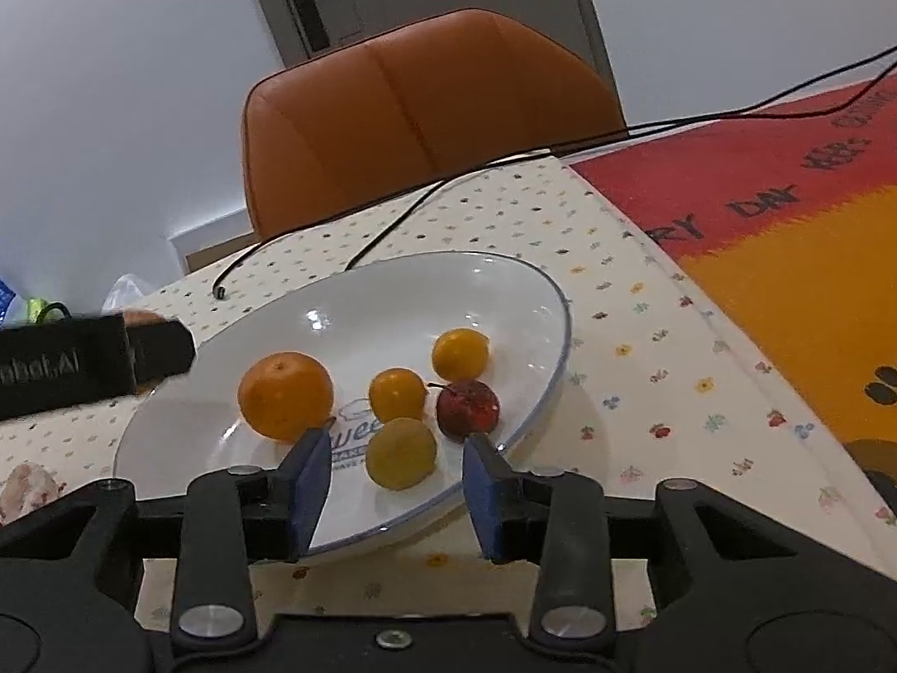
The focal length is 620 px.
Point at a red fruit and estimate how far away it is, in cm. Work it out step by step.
Pixel: (468, 408)
Opposite edges: (435, 418), (498, 400)
Apparent size = √((498 - 435)² + (418 - 400)²) = 66 px
True size ≈ 2.5 cm
Distance = focal length × true size / apparent size = 620 × 2.5 / 66 = 23.5 cm
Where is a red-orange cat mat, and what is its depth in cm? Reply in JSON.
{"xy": [873, 264], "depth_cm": 24.0}
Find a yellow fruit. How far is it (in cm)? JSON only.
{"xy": [402, 451], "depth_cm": 21.8}
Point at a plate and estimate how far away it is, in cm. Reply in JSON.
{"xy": [212, 404], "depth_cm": 30.3}
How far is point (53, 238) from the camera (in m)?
1.788
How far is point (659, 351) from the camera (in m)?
0.244
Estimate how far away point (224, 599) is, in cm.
6.0
